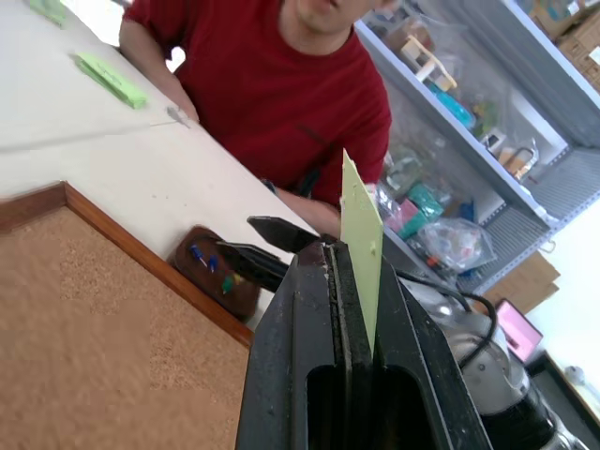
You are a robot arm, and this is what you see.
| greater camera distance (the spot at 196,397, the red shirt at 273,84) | the red shirt at 273,84 |
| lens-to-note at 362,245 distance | 7.2 centimetres |
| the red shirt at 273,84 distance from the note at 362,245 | 64.4 centimetres |
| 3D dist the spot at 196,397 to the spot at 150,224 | 15.6 centimetres |
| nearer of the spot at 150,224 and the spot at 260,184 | the spot at 150,224 |
